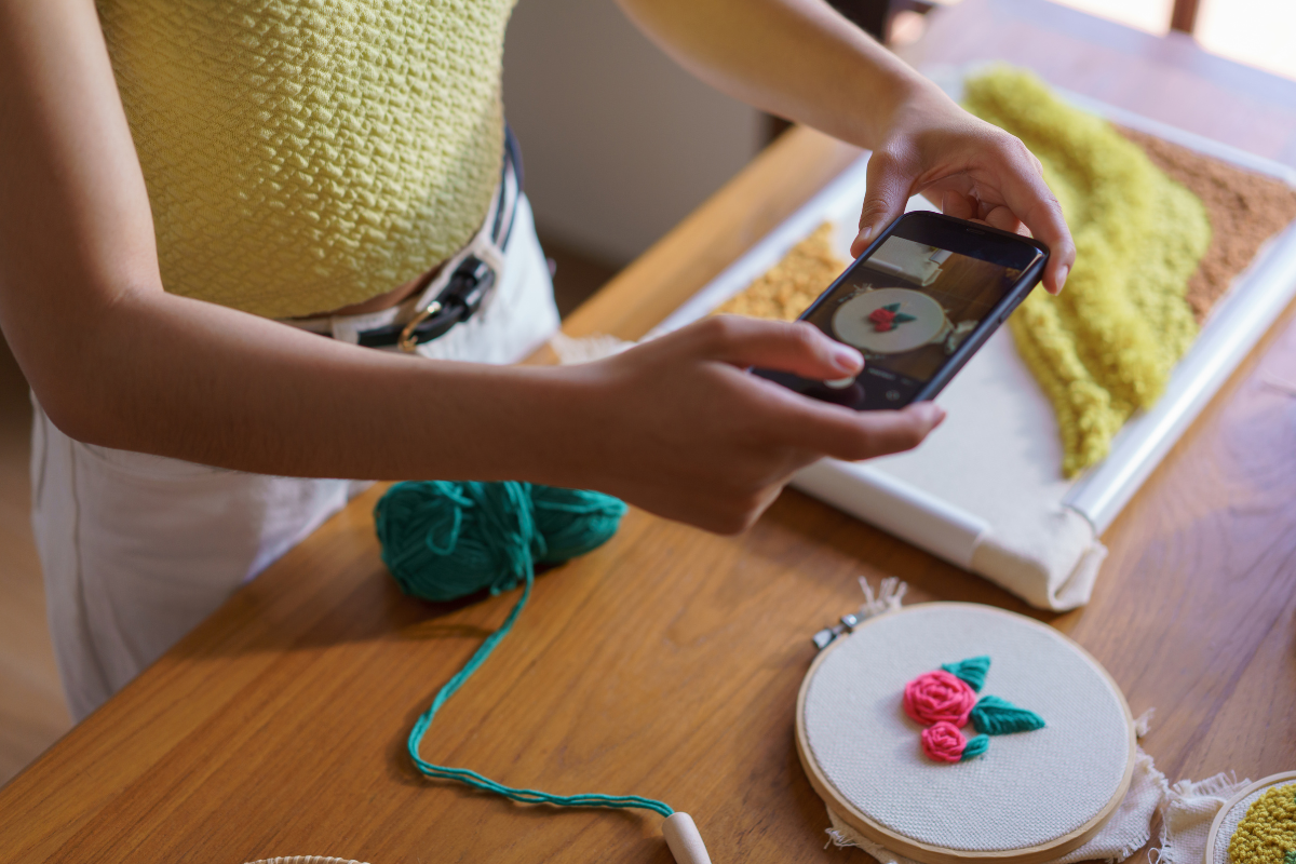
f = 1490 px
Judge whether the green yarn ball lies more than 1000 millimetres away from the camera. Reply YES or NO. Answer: NO
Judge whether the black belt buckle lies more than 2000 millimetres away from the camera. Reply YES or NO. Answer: NO
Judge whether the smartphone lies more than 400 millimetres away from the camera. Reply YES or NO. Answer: YES
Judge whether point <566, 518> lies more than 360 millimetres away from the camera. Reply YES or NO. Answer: YES
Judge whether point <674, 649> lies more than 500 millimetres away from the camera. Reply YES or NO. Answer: YES
